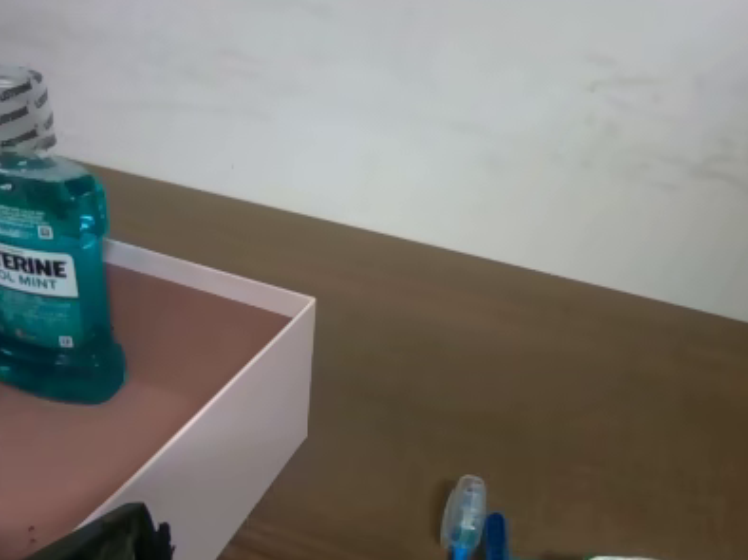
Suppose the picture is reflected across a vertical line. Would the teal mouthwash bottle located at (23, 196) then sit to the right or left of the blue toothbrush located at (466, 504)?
Right.
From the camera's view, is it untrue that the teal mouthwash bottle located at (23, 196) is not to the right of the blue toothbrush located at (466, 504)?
No.
